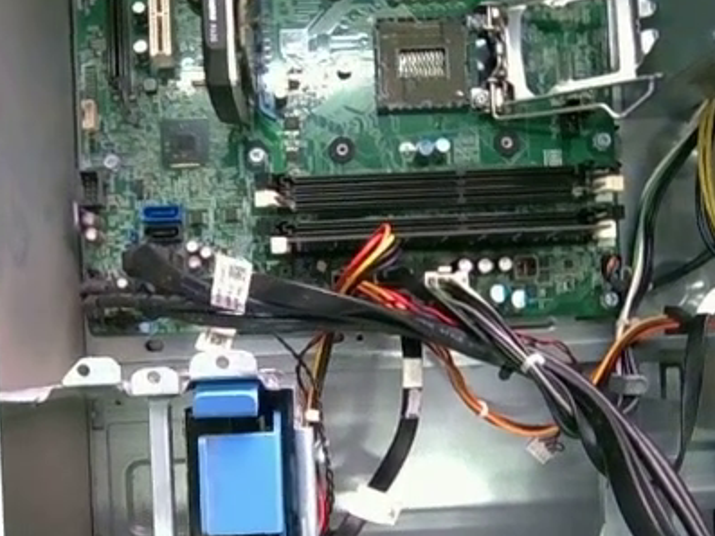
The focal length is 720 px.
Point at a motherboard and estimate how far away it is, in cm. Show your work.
Position in the image: (290, 85)
Edges: (80, 119), (613, 119)
Size in the image = 613 − 80 = 533 px
True size ≈ 24.1 cm
Depth = focal length × true size / size in the image = 720 × 24.1 / 533 = 32.6 cm
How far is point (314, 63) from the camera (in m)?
0.32
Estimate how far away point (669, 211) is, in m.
0.33
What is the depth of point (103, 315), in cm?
31.6
